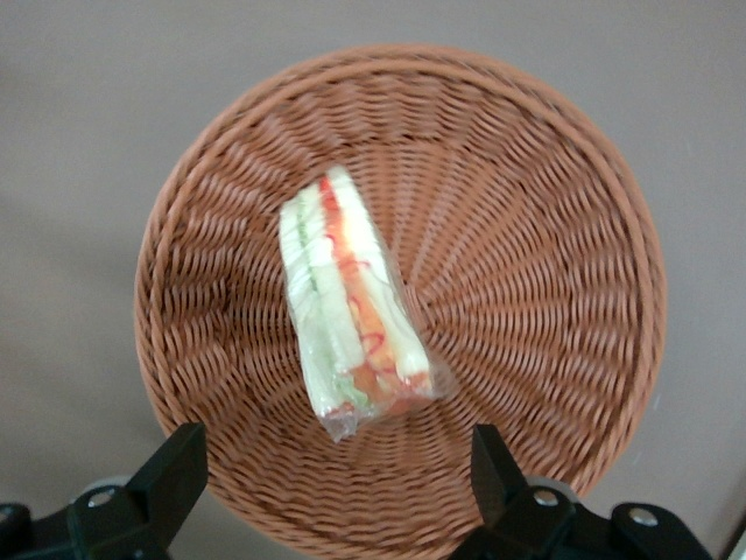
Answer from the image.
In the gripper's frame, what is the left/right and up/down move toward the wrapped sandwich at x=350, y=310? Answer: right 0.001 m, then up 0.037 m
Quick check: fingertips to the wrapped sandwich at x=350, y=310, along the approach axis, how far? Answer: approximately 0.034 m
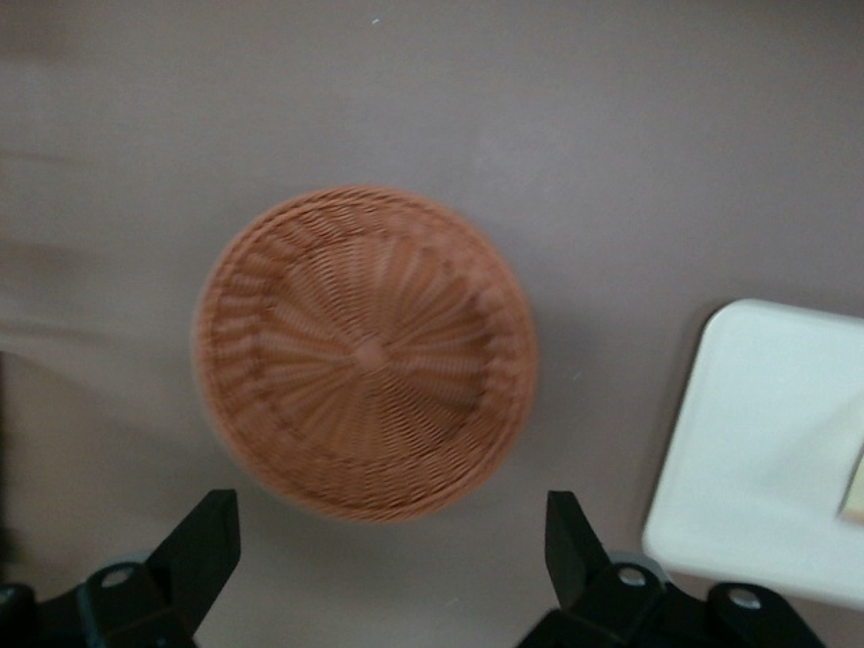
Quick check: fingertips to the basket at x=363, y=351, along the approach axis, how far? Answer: approximately 0.324 m
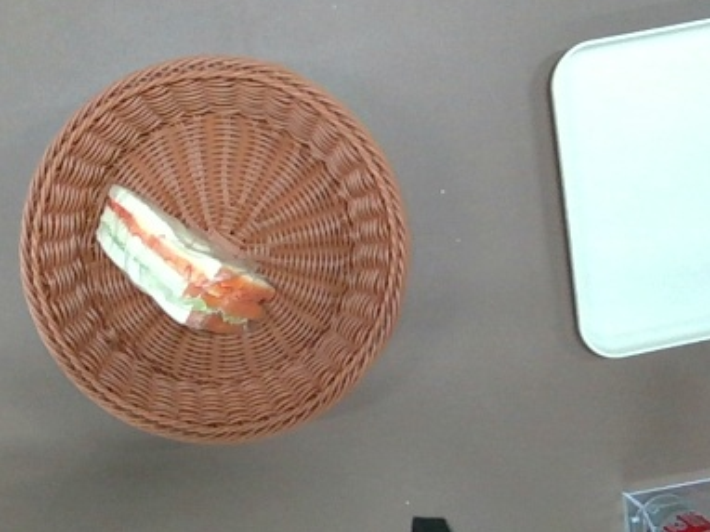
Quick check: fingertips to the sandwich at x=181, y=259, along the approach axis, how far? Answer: approximately 0.334 m
